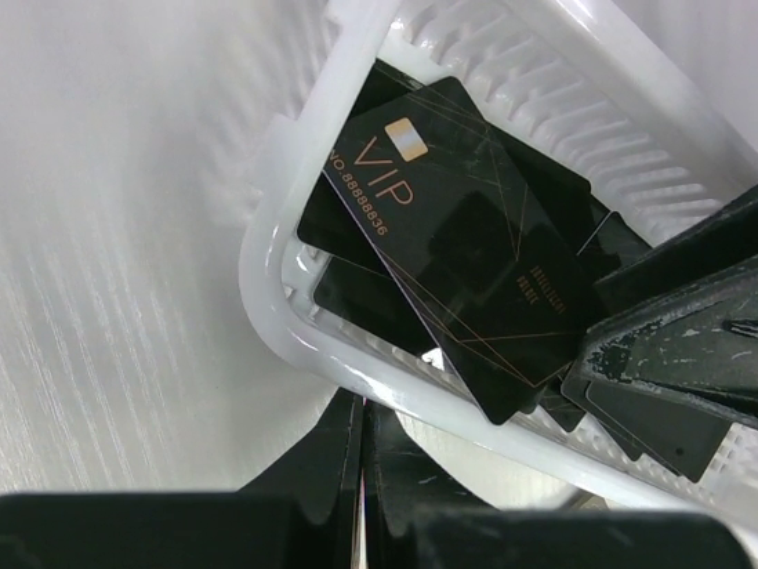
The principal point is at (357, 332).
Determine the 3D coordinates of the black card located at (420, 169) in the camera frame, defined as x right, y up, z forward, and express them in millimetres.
(16, 43, 141)

